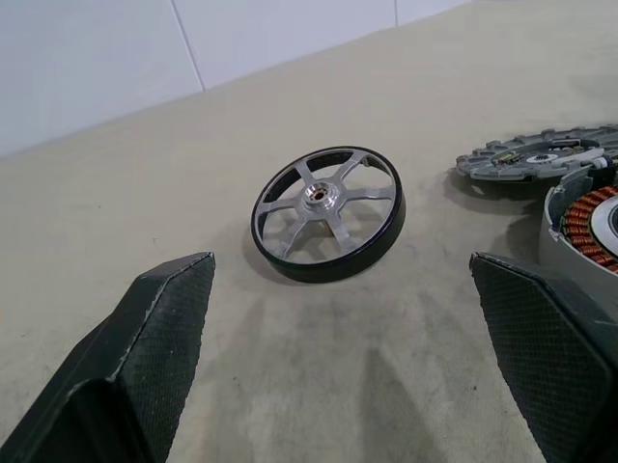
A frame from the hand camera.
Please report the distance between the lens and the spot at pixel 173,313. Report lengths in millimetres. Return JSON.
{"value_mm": 75}
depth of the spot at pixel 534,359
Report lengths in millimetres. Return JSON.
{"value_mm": 75}
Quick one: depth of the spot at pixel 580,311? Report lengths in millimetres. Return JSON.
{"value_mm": 65}
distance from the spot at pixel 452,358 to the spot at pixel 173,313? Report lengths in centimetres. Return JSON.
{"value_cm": 11.5}
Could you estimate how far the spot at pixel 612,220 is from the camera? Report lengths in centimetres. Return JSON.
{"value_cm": 15.3}
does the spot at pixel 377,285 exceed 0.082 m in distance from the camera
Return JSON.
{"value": true}
